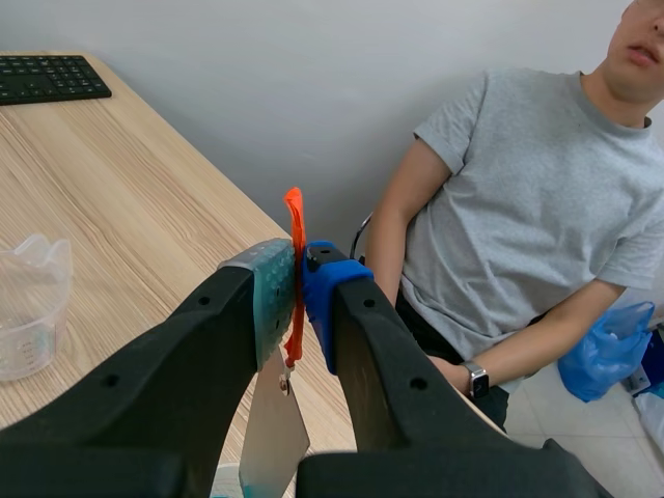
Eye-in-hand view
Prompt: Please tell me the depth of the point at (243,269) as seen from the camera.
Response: 0.101m

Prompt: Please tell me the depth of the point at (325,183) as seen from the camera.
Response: 1.049m

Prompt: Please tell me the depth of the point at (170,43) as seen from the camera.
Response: 0.788m

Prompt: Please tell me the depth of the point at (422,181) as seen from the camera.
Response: 0.788m

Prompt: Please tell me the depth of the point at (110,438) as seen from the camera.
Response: 0.056m

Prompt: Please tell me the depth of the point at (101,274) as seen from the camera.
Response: 0.472m

